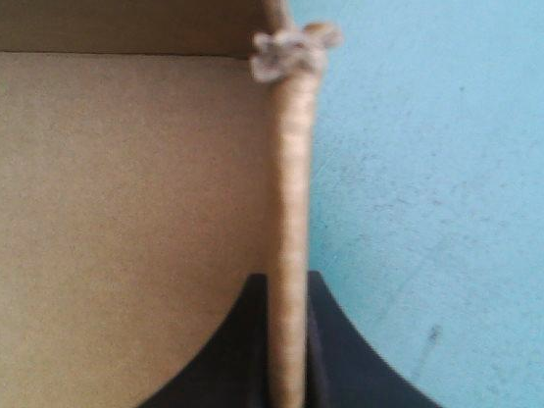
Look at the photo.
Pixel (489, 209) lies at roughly 11 in from the camera.
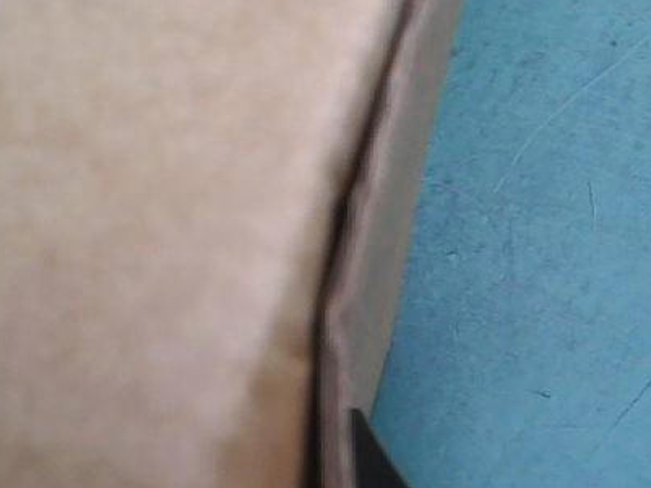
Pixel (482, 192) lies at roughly 10 in from the camera.
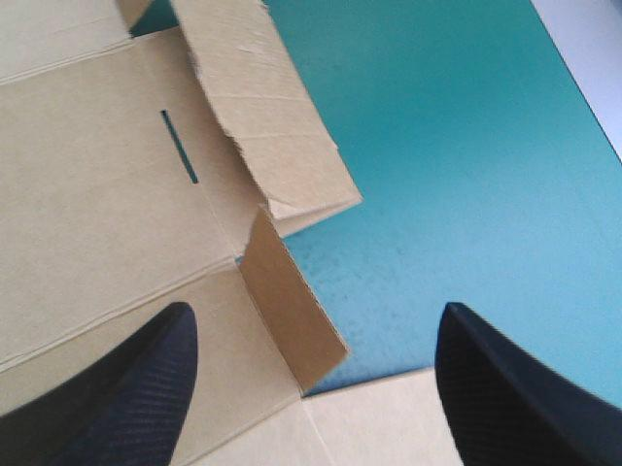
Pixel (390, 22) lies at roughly 16 in from the camera.
